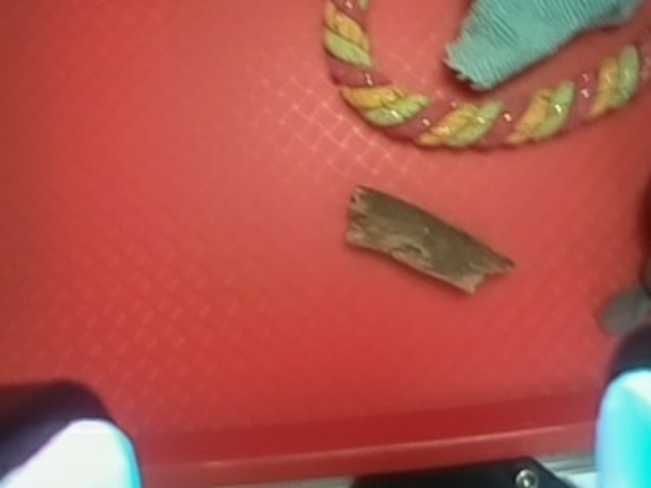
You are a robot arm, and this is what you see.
Operator: How far should the jaws open to grab the wood chip at 392,227? Measure in centimeters.
Robot: About 2.2 cm.
Operator: So how long's the wood chip at 392,227? Measure in centimeters.
Robot: 6.3 cm or so.
Operator: What distance separates the red tray at 110,155 from the wood chip at 392,227? Measure in centimeters.
Robot: About 12.0 cm.
